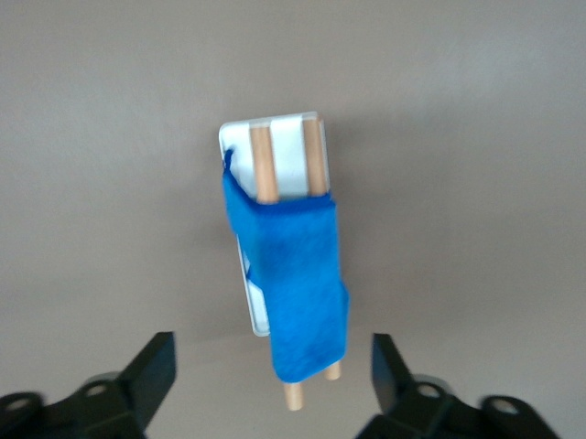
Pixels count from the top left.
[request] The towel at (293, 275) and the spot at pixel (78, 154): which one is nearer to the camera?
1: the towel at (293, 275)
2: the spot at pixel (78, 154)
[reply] 1
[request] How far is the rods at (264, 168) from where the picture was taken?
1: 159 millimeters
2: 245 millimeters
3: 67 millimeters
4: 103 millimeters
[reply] 2
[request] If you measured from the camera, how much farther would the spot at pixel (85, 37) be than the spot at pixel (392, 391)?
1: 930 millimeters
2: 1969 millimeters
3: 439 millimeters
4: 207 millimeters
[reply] 4
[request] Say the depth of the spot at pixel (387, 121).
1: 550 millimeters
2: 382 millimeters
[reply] 2
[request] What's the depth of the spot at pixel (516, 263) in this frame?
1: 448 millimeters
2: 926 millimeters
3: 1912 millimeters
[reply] 1
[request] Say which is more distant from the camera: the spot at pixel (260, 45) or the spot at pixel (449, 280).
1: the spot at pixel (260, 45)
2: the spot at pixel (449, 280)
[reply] 2
